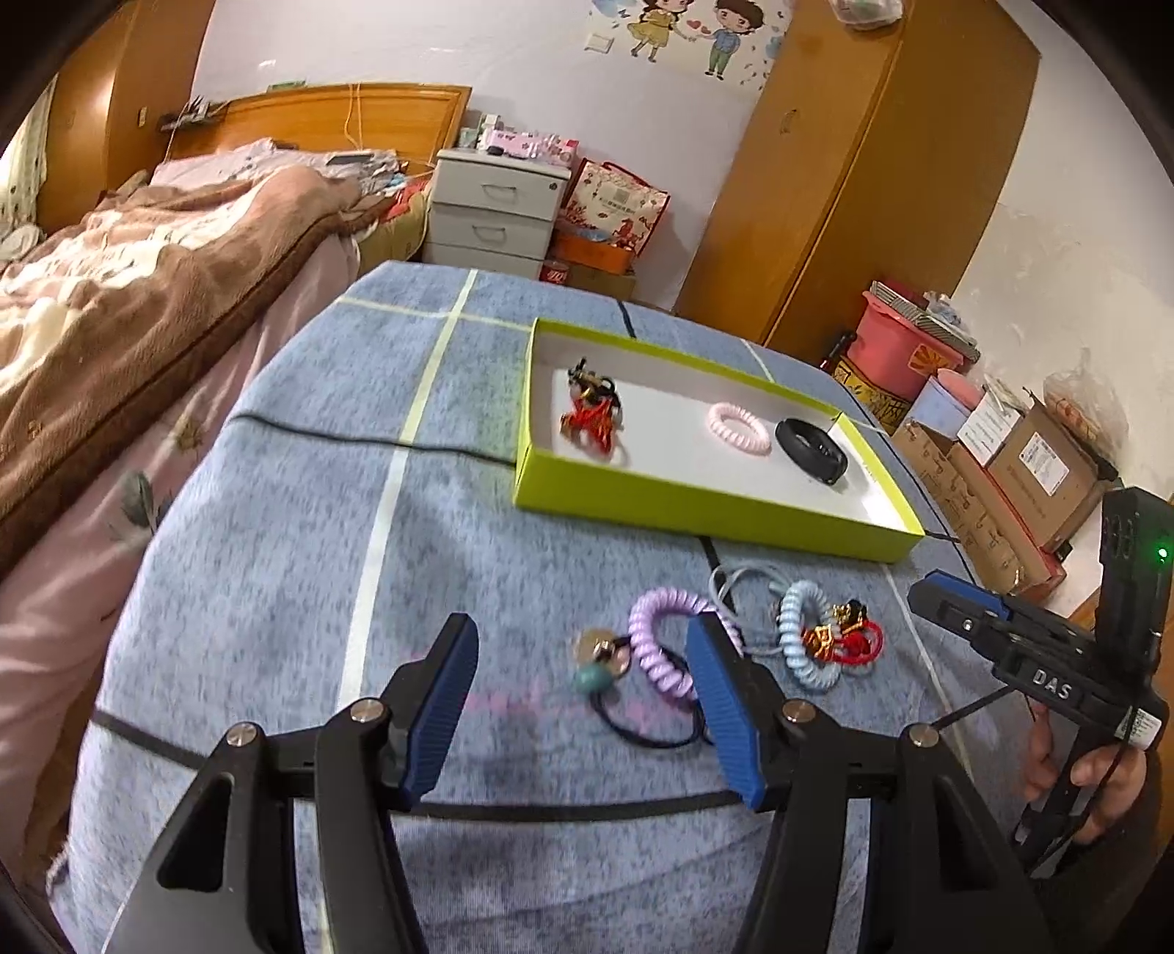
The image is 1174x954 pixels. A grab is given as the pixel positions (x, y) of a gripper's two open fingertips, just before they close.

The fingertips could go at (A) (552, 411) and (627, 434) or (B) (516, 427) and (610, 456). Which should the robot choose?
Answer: A

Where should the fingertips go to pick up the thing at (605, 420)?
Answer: [[549, 433], [619, 426]]

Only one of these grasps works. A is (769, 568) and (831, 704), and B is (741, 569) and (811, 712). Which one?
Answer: A

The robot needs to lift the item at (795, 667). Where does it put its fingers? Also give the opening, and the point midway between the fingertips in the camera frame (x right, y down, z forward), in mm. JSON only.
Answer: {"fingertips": [[794, 577], [860, 687]], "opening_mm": 70, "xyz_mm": [126, 64, 198]}

